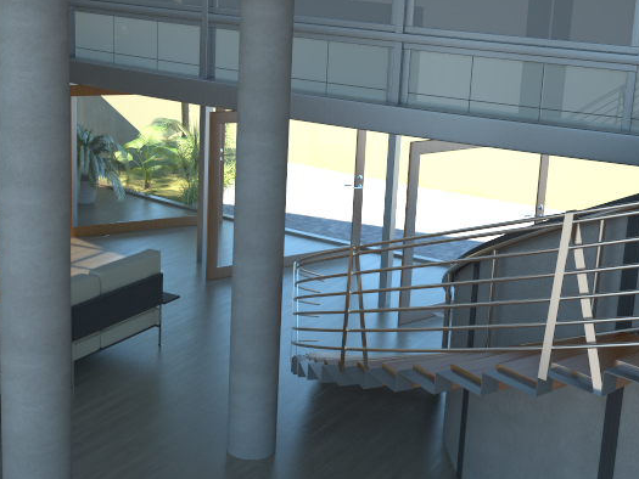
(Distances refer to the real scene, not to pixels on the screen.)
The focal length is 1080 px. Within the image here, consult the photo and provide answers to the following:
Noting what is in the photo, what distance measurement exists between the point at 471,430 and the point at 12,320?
139 inches

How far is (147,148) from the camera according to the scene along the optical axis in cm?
1440

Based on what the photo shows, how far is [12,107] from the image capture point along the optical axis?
5621 mm

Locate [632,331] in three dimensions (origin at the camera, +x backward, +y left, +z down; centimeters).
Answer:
(-596, -175, 51)

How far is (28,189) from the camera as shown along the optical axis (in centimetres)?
573

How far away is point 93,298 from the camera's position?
9.61 m

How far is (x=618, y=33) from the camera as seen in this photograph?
1031 cm

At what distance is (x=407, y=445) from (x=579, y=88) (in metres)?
4.13

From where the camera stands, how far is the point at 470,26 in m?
10.9

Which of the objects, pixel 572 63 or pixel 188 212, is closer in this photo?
pixel 572 63

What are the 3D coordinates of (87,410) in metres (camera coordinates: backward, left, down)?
(-9.12, 1.92, 1.41)

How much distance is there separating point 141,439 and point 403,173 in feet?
37.2

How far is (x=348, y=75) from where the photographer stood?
11.7 m

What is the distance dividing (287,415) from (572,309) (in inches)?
133

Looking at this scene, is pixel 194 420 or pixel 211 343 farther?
pixel 211 343

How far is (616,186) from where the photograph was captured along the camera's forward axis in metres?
19.0

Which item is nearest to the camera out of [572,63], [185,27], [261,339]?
[261,339]

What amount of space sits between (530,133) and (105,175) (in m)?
6.05

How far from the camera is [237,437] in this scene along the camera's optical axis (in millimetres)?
8350

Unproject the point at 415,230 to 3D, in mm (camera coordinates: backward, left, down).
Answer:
(-11282, -1010, -96)

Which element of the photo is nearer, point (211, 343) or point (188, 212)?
point (211, 343)

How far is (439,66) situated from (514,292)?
4.60 metres

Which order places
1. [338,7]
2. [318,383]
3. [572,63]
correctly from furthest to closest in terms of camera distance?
[338,7], [572,63], [318,383]
